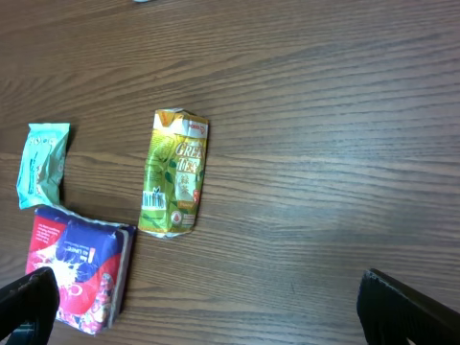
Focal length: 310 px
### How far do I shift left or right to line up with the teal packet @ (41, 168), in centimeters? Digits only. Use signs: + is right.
-22.9

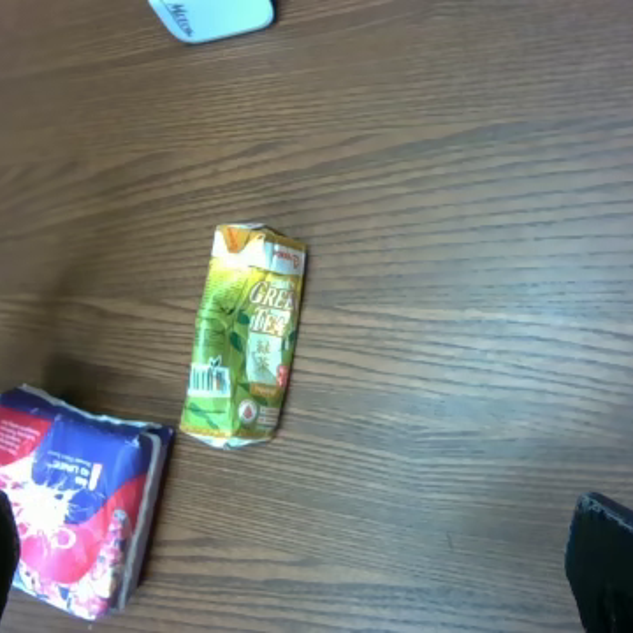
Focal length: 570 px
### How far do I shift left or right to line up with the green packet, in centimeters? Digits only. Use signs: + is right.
-2.8

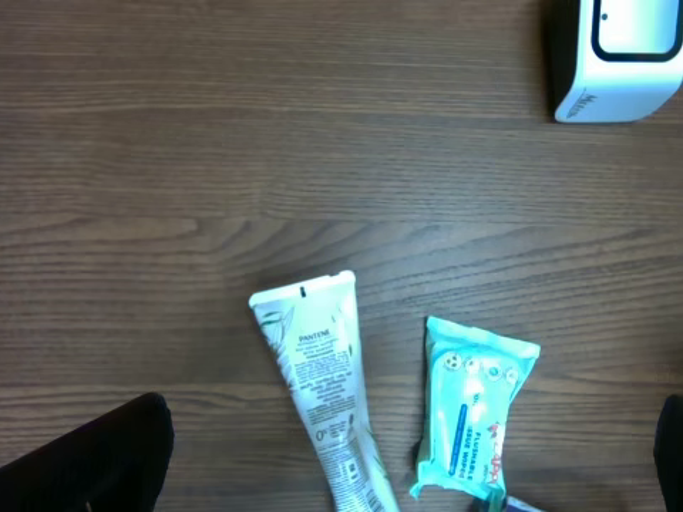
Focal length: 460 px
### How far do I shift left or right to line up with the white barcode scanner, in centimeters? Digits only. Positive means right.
15.5

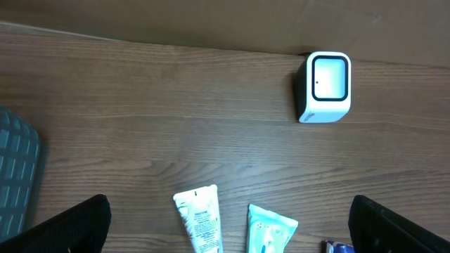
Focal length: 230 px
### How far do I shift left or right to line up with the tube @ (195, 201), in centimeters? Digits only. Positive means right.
-5.0

